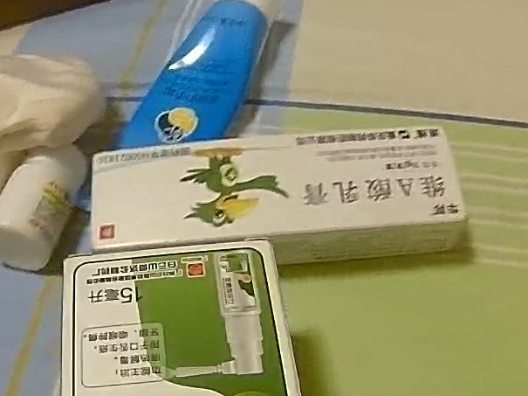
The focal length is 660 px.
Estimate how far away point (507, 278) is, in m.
0.217
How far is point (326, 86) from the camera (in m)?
0.282
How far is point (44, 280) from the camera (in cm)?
24.3
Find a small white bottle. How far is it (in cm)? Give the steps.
Location: (23, 228)
Opposite edges: (5, 263), (63, 147)
Apparent size = sqrt((63 - 5)^2 + (263 - 147)^2) = 130 px
Real size: about 4.9 cm
Distance from the camera = focal length * real size / apparent size = 660 * 4.9 / 130 = 24.9 cm
